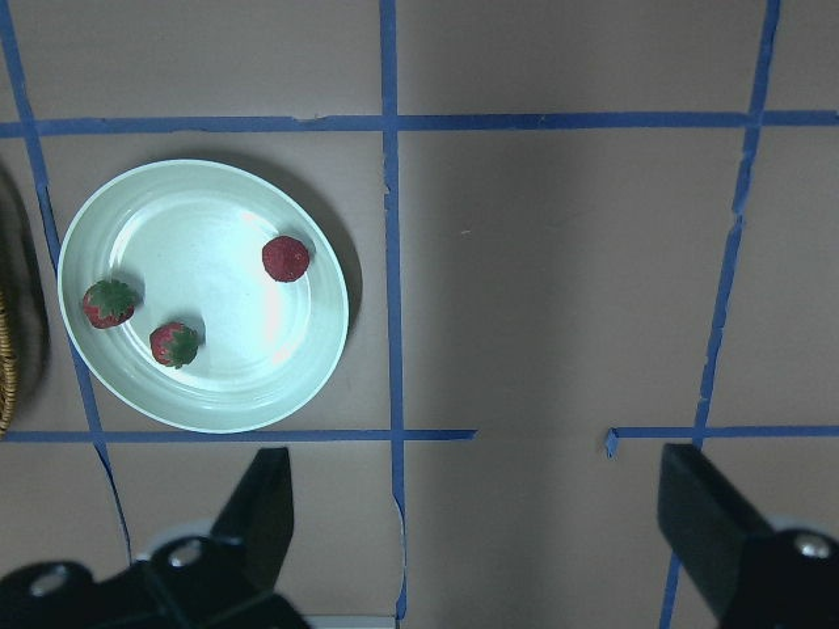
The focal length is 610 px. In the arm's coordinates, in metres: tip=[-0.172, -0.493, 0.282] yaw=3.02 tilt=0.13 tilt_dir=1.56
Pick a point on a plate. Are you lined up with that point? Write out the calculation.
Plate: pixel (178, 228)
Going straight down, the gripper lands at: (448, 233)
Gap right in the image ~ -0.184 m
Gap up in the image ~ 0.008 m
Image right, in the arm's axes = (cos(yaw), sin(yaw)) = (cos(3.02), sin(3.02)) = (-0.993, 0.121)
Image up, in the arm's axes = (-sin(yaw), cos(yaw)) = (-0.121, -0.993)
Move = gap right * image right + gap up * image up = -0.184 * (-0.993, 0.121) + 0.008 * (-0.121, -0.993) = (0.182, -0.030) m
Target = tip + move = (-0.172, -0.493) + (0.182, -0.030) = (0.010, -0.523) m
Distance to move = sqrt(0.182**2 + (-0.030)**2) = 0.184 m
Lined up (within 0.02 m)? 0.184 >= 0.02, so no
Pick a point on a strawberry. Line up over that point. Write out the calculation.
Strawberry: pixel (109, 302)
Going straight down, the gripper lands at: (448, 233)
Gap right in the image ~ -0.228 m
Gap up in the image ~ -0.037 m
Image right, in the arm's axes = (cos(yaw), sin(yaw)) = (cos(3.02), sin(3.02)) = (-0.993, 0.121)
Image up, in the arm's axes = (-sin(yaw), cos(yaw)) = (-0.121, -0.993)
Move = gap right * image right + gap up * image up = -0.228 * (-0.993, 0.121) + (-0.037) * (-0.121, -0.993) = (0.231, 0.009) m
Target = tip + move = (-0.172, -0.493) + (0.231, 0.009) = (0.059, -0.484) m
Distance to move = sqrt(0.231**2 + 0.009**2) = 0.231 m
Already lined up (within 0.02 m)? 0.231 >= 0.02, so no
